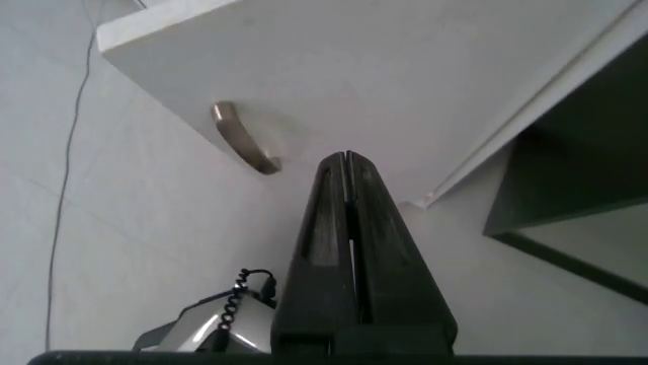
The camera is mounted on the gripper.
What is the Euclidean distance between point (41, 250) and point (639, 141)?
(1) 2213 millimeters (2) 1563 millimeters (3) 1104 millimeters
2
Please determine whether point (639, 141) is closer to the camera than point (109, 134).
(1) Yes (2) No
1
How much greater is the camera distance to point (122, 226) than to point (601, 298)?
(1) 127 millimeters (2) 209 millimeters
2
Depth to point (132, 105), please.
(1) 2757 millimeters (2) 1795 millimeters (3) 1169 millimeters
3
how far is point (601, 298) from point (132, 105) in real life
(1) 736 millimeters (2) 1573 millimeters
2
